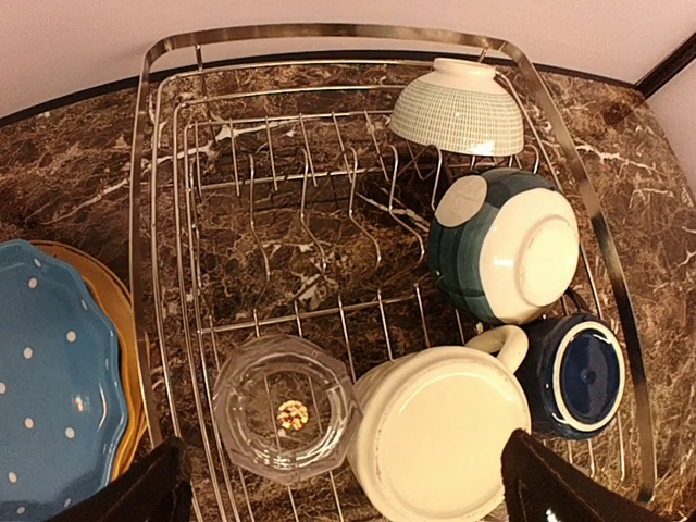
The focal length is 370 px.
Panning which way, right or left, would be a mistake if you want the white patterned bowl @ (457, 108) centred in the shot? left
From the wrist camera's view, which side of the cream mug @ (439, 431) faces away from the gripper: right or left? right
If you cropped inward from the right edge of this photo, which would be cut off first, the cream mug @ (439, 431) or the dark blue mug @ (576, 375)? the dark blue mug
